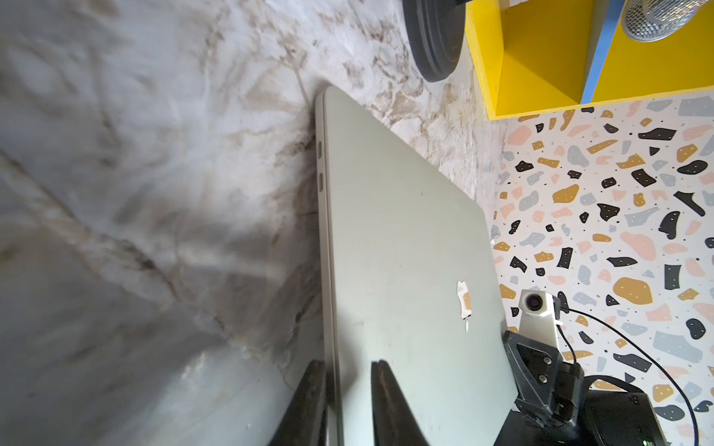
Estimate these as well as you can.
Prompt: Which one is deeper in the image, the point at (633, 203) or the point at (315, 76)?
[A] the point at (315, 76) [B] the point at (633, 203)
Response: B

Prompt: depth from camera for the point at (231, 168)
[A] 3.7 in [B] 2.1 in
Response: A

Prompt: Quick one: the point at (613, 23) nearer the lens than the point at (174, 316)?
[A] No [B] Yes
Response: A

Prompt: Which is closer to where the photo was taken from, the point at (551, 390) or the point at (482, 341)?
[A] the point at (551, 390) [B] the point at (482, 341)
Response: B

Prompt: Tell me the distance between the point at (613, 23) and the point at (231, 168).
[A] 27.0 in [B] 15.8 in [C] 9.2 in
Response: B

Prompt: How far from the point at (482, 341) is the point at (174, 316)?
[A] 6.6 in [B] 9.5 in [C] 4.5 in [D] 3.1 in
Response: B

